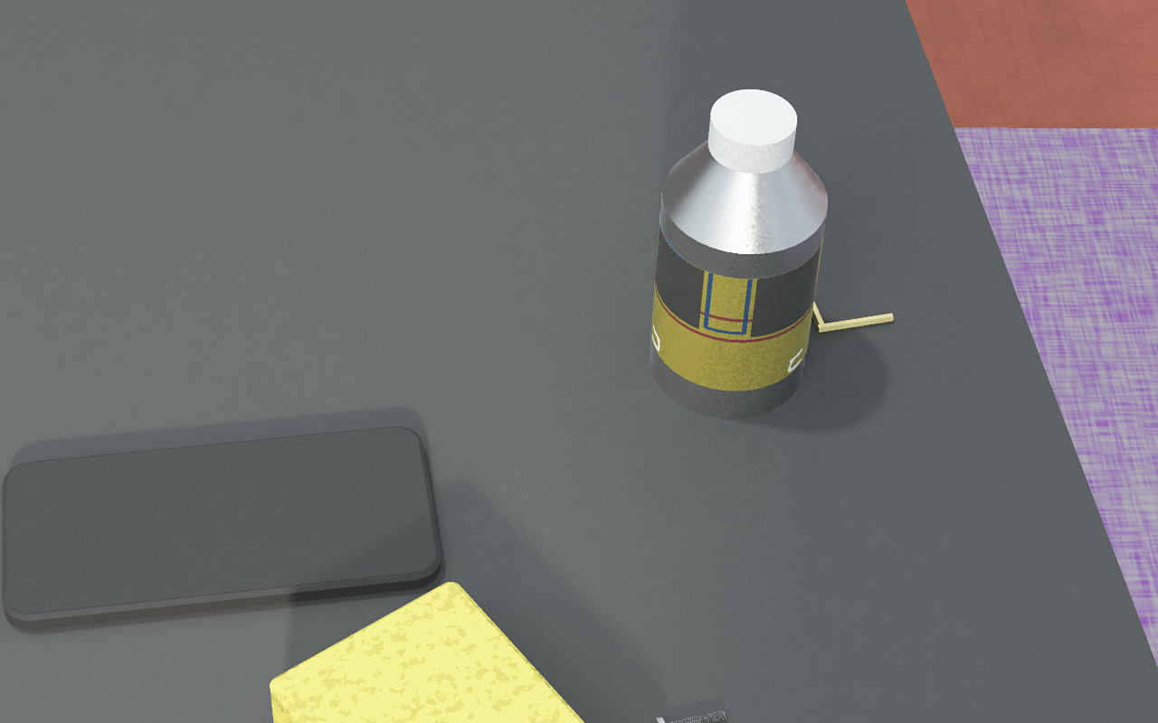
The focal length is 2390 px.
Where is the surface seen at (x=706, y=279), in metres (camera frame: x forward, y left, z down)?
(0.847, -0.045, -0.029)

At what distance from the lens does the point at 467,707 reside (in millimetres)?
753

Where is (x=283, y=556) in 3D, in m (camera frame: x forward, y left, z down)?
(0.831, 0.103, 0.068)

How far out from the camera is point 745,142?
0.818 metres

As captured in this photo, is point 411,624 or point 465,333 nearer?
point 411,624

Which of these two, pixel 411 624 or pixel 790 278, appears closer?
pixel 411 624

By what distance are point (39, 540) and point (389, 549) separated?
122mm

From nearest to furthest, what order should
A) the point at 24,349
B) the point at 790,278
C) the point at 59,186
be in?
the point at 790,278, the point at 24,349, the point at 59,186

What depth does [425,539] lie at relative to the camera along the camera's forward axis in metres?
0.838

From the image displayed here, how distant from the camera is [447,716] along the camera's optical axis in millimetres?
751

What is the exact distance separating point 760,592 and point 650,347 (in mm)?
121

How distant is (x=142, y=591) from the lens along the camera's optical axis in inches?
32.21

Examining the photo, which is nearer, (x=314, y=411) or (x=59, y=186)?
(x=314, y=411)

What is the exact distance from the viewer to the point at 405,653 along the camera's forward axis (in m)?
0.767

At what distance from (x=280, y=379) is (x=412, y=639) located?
165 mm

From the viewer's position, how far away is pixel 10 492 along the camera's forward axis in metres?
0.847

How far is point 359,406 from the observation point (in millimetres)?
893

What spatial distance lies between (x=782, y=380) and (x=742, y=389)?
1.7cm

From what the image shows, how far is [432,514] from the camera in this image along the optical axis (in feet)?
2.781

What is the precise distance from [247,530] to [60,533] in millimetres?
65

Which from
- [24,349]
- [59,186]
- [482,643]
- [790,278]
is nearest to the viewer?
[482,643]

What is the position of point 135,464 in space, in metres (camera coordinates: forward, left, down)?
(0.858, 0.159, 0.037)
